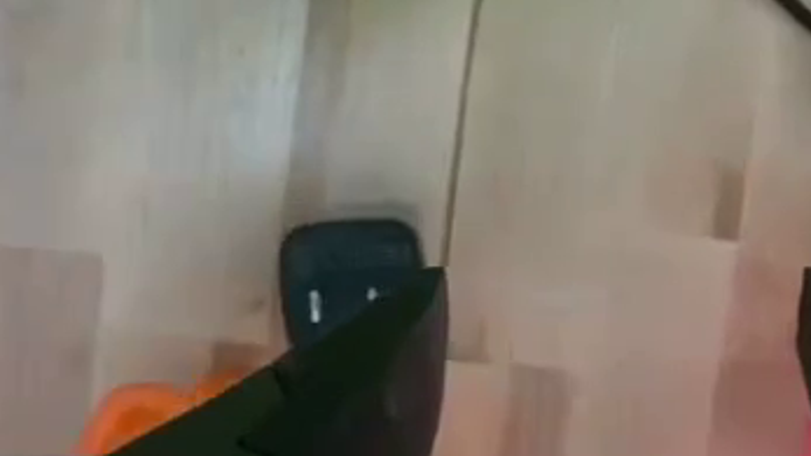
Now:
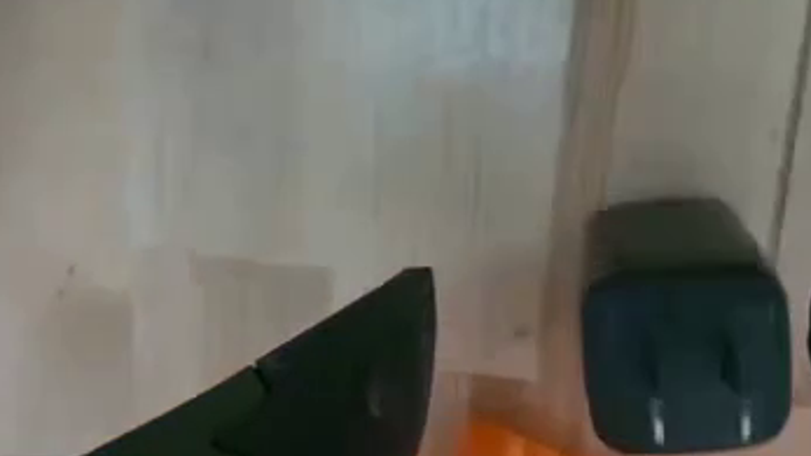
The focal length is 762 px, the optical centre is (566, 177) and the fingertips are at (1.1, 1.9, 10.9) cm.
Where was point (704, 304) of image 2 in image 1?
[360, 245]
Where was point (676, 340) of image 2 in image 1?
[342, 269]
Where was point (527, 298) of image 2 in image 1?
[262, 279]
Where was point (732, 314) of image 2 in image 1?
[381, 253]
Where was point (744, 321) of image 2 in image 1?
[388, 255]
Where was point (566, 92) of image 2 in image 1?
[295, 124]
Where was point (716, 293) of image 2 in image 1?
[368, 236]
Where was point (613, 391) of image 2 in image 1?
[296, 306]
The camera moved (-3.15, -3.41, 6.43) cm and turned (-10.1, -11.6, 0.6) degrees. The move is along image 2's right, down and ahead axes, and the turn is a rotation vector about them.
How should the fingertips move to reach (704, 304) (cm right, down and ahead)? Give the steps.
In image 1: (360, 245)
Lens distortion: small
With the camera's turn undone = (360, 245) rotated by (10.1, 11.6, -0.6) degrees = (519, 111)
Shift in y = 111 - 304 = -193 px
Pixels from centre = 111 - 177 = -66 px
Depth = (focal length × move down - pixels from centre × move ahead) / shift = (762 × (-3.41) - (-66) × 6.43) / (-193) = (-2598.42 - (-424.38)) / (-193) = -2174.04 / (-193) = 11.3 cm
Right of the camera = (x - centre x) × depth / focal length = (704 - 566) × 11.3 / 762 = 2.0 cm
Down from the camera = (y - centre y) × depth / focal length = (304 - 177) × 11.3 / 762 = 1.9 cm
From the fingertips = (right, down, depth) - fingertips = (2.0, 1.9, 11.3) - (1.1, 1.9, 10.9) = (0.9, 0.0, 0.4) cm
If I closed now, would that point be between the fingertips? yes
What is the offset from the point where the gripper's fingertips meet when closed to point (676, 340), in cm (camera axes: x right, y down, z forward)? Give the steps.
In image 1: (342, 269)
Lens distortion: small
With the camera's turn undone = (342, 269) rotated by (10.1, 11.6, -0.6) degrees = (504, 134)
Shift in y = 134 - 340 = -206 px
Pixels from centre = 134 - 177 = -43 px
Depth = (focal length × move down - pixels from centre × move ahead) / shift = (762 × (-3.41) - (-43) × 6.43) / (-206) = (-2598.42 - (-276.49)) / (-206) = -2321.93 / (-206) = 11.3 cm
Right of the camera = (x - centre x) × depth / focal length = (676 - 566) × 11.3 / 762 = 1.6 cm
Down from the camera = (y - centre y) × depth / focal length = (340 - 177) × 11.3 / 762 = 2.4 cm
From the fingertips = (right, down, depth) - fingertips = (1.6, 2.4, 11.3) - (1.1, 1.9, 10.9) = (0.5, 0.5, 0.4) cm
If I closed now, would that point be between the fingertips? yes
